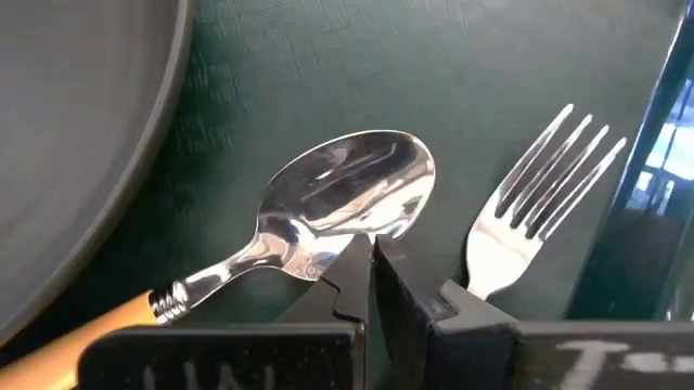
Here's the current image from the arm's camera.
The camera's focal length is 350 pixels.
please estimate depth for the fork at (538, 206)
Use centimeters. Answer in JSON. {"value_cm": 13.3}
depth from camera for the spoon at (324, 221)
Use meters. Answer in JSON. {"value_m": 0.125}
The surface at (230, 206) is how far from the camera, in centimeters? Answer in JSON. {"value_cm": 13.0}
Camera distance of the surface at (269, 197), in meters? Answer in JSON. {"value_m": 0.127}
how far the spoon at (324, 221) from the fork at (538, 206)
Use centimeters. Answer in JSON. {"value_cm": 8.0}
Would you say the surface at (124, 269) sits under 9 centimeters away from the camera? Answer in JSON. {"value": false}
